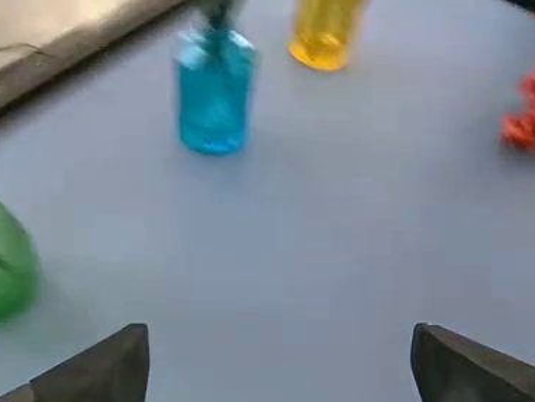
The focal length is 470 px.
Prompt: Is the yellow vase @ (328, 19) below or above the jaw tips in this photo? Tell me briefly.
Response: The yellow vase @ (328, 19) appears above the jaw tips in the photo.

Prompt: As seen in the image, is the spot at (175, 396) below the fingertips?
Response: Yes.

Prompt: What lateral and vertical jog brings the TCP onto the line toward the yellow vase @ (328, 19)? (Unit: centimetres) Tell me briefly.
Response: Correction is 7.3 centimeters right and 12.1 centimeters up.

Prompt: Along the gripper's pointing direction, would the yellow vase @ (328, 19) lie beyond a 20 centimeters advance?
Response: Yes.

